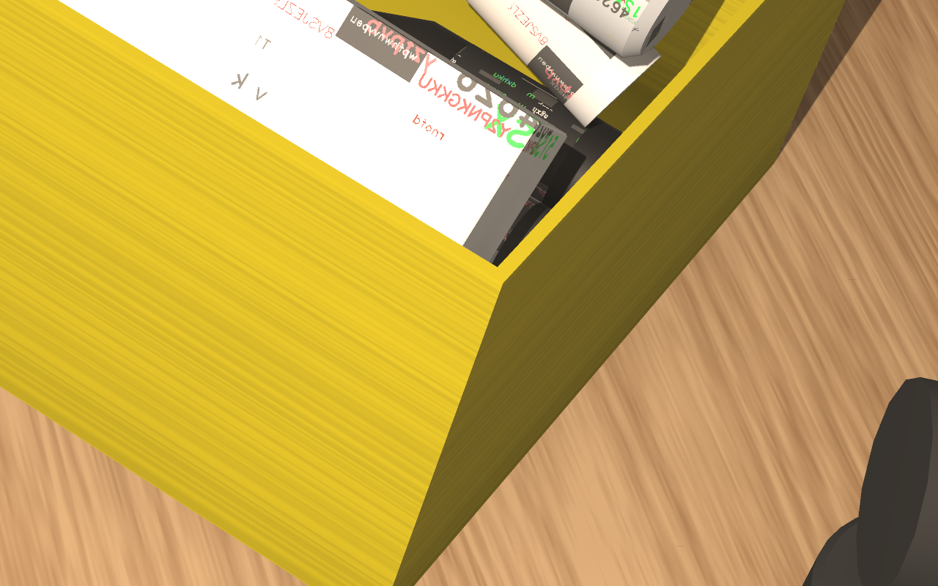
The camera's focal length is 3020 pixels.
How far back from the lens is the box at pixel x=356, y=102 in m? No need to be exact.
About 1.3 m.
Compute the depth of point x=135, y=514 in camera coordinates. Give it in m. No need to be exact.
About 1.3 m.
Tell me the distance from the camera to point x=275, y=441. Give it in m. No need to be exact.
About 1.3 m.
